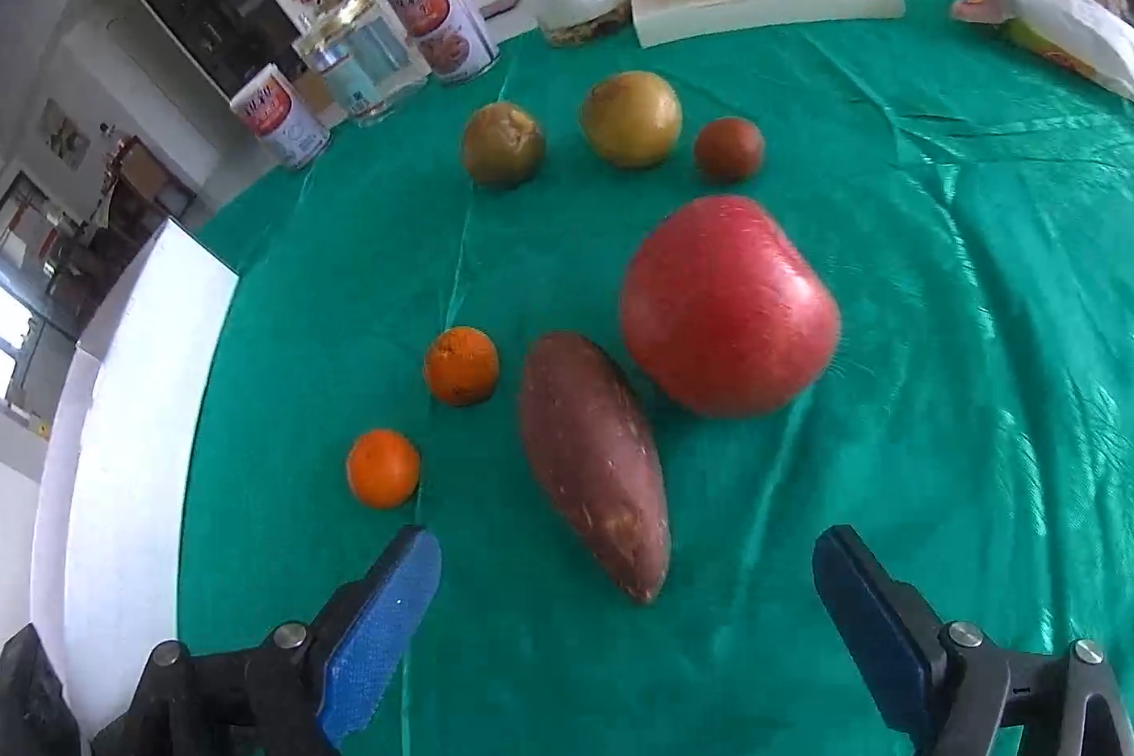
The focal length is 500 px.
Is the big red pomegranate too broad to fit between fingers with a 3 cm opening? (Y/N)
Y

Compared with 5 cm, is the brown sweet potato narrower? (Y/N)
Y

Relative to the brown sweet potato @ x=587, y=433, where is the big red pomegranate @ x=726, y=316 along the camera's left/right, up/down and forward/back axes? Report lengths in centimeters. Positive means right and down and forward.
+3.7, -3.1, -1.7

